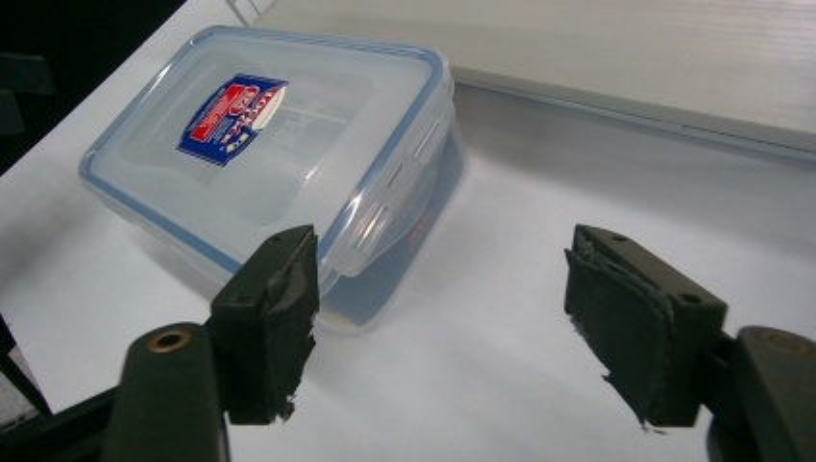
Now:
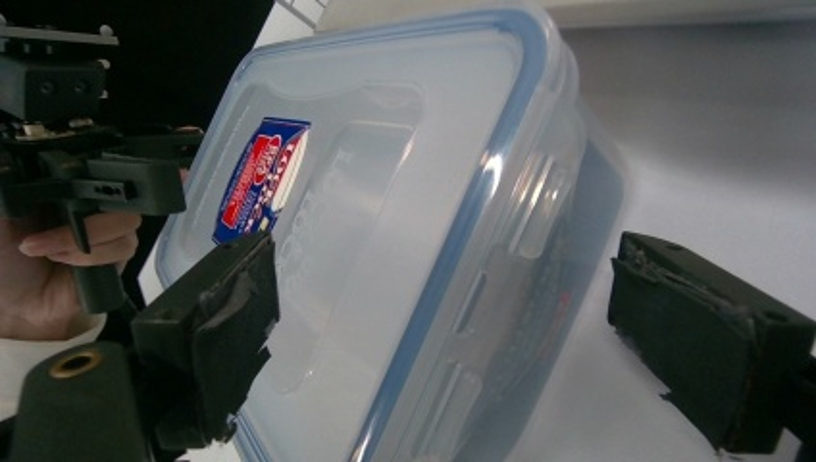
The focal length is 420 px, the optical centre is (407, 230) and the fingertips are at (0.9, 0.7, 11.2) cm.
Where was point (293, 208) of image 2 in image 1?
[273, 128]
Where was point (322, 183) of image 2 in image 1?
[299, 116]
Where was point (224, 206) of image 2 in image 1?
[192, 128]
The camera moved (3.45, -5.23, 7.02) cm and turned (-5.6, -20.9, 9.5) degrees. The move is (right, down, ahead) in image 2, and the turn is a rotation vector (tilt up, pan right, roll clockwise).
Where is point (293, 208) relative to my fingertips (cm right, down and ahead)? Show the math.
In image 1: (273, 128)
Lens distortion: small
Without the rotation = (273, 128) rotated by (5.6, 20.9, -9.5) degrees = (411, 101)
Disparity in x = 411 − 293 = 118 px
Pixels from centre = 411 − 407 = 4 px
Depth = (focal length × move right − pixels from centre × move ahead) / disparity = (420 × 3.45 − 4 × 7.02) / 118 = (1449 − 28.08) / 118 = 1420.92 / 118 = 12.0 cm
Right of the camera = (x − centre x) × depth / focal length = (293 − 407) × 12.0 / 420 = -3.3 cm
Down from the camera = (y − centre y) × depth / focal length = (208 − 230) × 12.0 / 420 = -0.6 cm
From the fingertips = (right, down, depth) − fingertips = (-3.3, -0.6, 12.0) − (0.9, 0.7, 11.2) = (-4.2, -1.3, 0.8) cm
Would the fingertips close on that exact spot? maybe
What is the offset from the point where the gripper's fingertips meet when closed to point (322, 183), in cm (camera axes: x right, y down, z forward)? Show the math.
In image 1: (299, 116)
Lens distortion: small
Without the rotation = (299, 116) rotated by (5.6, 20.9, -9.5) degrees = (433, 82)
Disparity in x = 433 − 322 = 111 px
Pixels from centre = 433 − 407 = 26 px
Depth = (focal length × move right − pixels from centre × move ahead) / disparity = (420 × 3.45 − 26 × 7.02) / 111 = (1449 − 182.52) / 111 = 1266.48 / 111 = 11.4 cm
Right of the camera = (x − centre x) × depth / focal length = (322 − 407) × 11.4 / 420 = -2.3 cm
Down from the camera = (y − centre y) × depth / focal length = (183 − 230) × 11.4 / 420 = -1.3 cm
From the fingertips = (right, down, depth) − fingertips = (-2.3, -1.3, 11.4) − (0.9, 0.7, 11.2) = (-3.2, -2.0, 0.2) cm
Would the fingertips close on that exact spot? maybe
